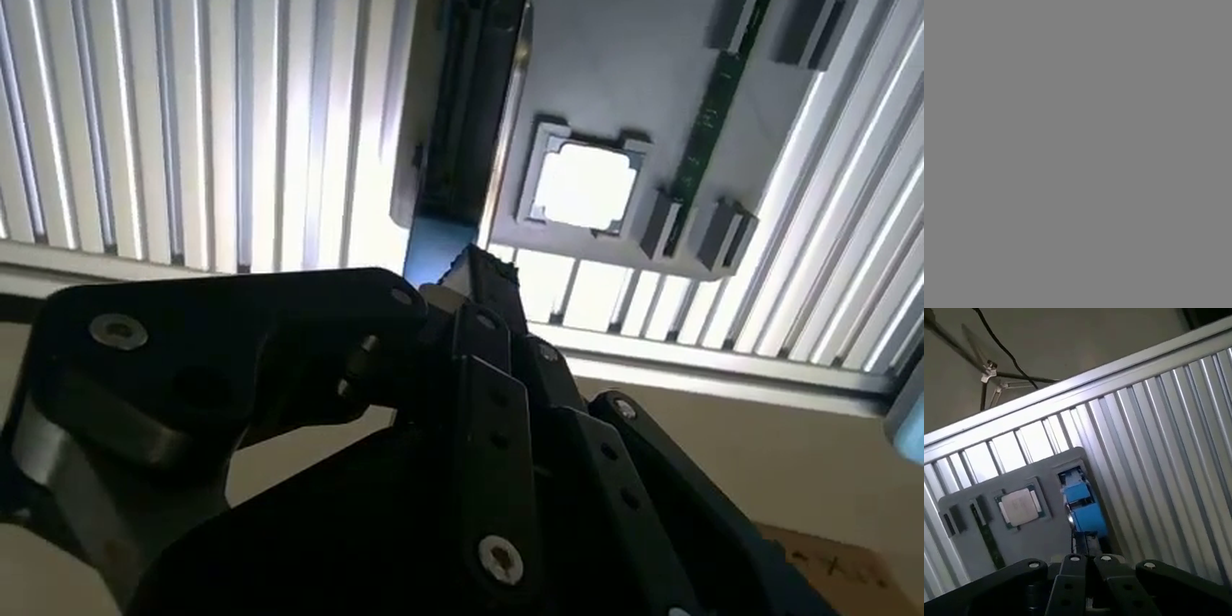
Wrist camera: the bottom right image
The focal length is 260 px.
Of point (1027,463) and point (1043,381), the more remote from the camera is point (1043,381).
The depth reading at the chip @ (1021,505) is 31 cm.
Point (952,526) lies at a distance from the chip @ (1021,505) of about 9 cm.
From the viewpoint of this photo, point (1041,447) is 33 cm away.
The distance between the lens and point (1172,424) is 35 cm.
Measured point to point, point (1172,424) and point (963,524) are 31 cm apart.
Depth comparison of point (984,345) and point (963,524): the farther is point (984,345).
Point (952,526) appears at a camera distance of 30 cm.
